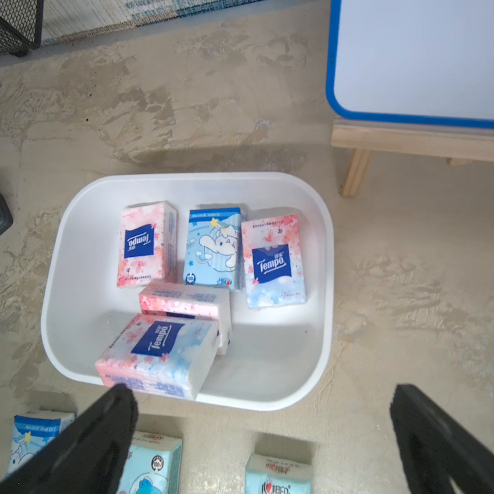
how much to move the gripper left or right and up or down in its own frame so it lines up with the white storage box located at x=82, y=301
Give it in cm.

Left: 18.1 cm and down: 8.2 cm.

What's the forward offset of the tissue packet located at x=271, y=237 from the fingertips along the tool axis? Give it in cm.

16.4 cm.

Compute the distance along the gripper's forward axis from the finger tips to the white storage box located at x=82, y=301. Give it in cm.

15.8 cm.

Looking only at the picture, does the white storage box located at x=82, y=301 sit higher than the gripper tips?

Yes.

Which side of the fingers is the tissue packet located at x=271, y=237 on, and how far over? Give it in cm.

Right: 0.6 cm.

